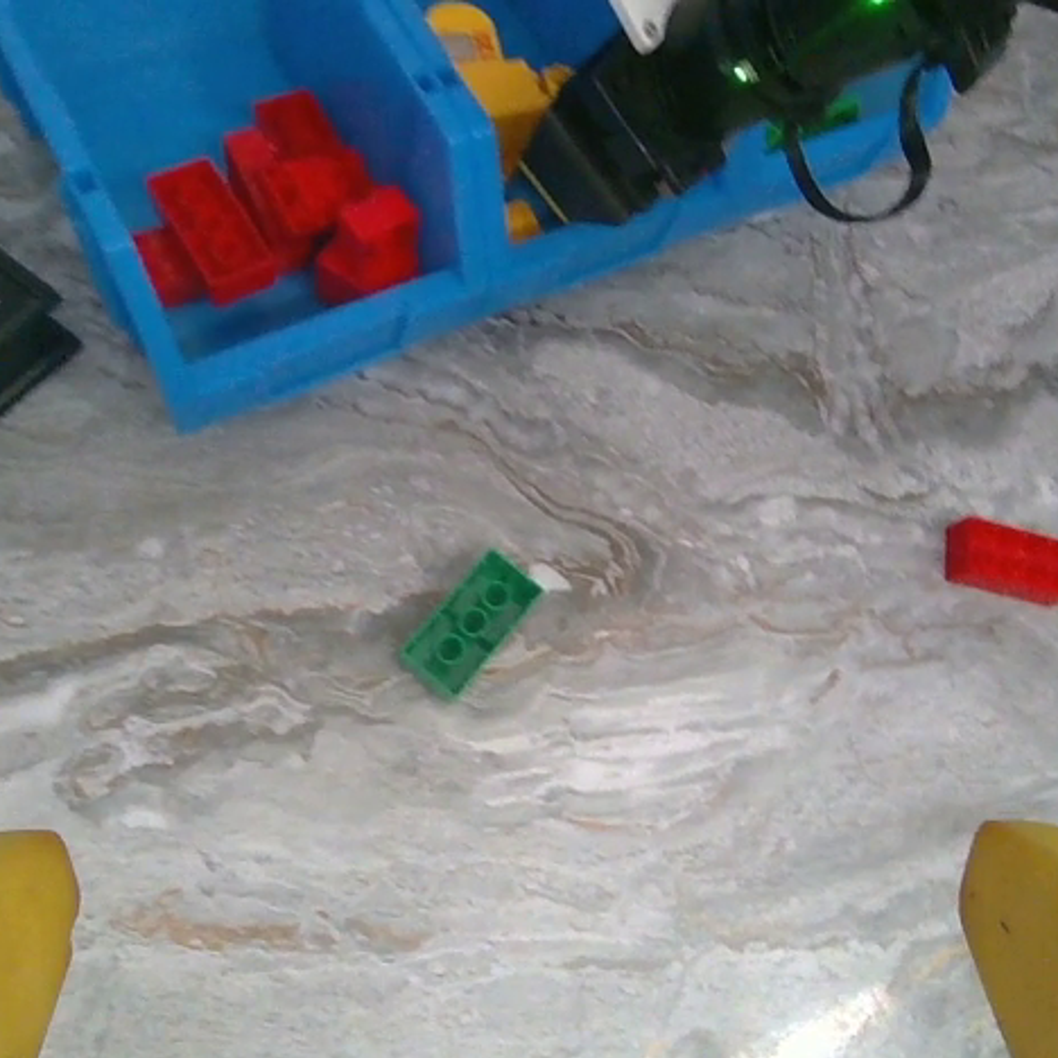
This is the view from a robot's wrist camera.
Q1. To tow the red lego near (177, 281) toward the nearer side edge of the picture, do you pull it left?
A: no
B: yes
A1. B

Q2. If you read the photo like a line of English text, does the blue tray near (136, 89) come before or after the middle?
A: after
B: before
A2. B

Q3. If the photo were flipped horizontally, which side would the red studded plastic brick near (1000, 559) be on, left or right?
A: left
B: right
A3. A

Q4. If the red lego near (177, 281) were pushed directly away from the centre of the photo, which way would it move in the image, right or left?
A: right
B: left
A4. B

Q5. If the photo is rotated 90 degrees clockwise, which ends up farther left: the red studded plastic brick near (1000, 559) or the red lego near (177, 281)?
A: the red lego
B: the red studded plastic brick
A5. B

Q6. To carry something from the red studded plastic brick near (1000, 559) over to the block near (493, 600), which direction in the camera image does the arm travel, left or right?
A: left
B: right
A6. A

